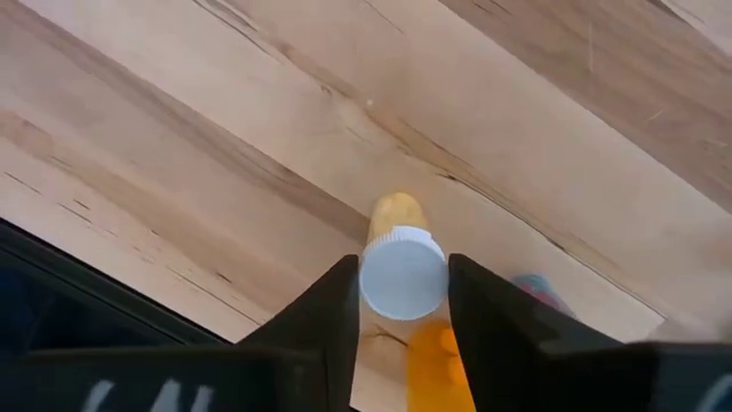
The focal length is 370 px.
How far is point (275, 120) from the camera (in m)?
0.16
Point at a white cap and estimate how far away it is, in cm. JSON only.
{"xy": [403, 276], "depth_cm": 10.3}
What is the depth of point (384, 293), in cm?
10.5
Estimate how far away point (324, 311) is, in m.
0.07
